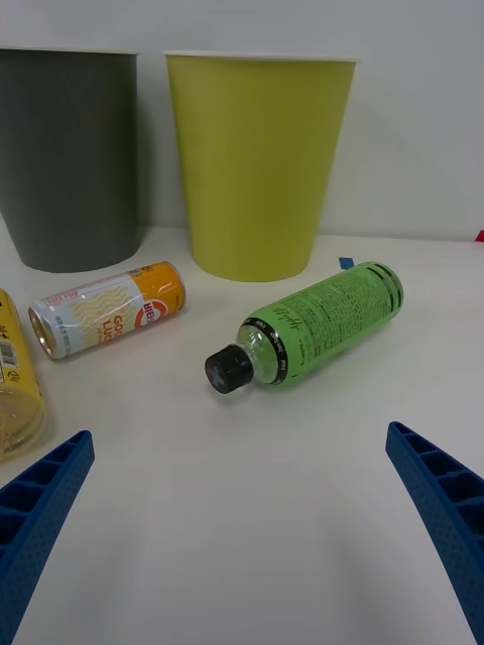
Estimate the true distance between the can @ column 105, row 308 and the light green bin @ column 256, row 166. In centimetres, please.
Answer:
20.2
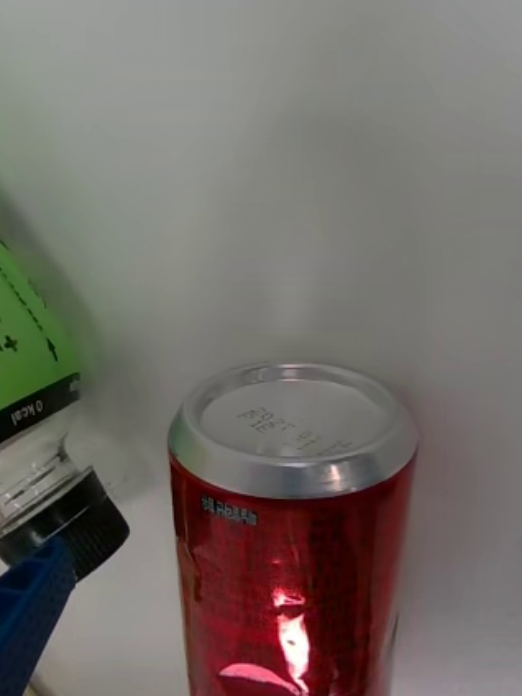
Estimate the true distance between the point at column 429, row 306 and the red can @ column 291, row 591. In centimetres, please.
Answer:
6.8
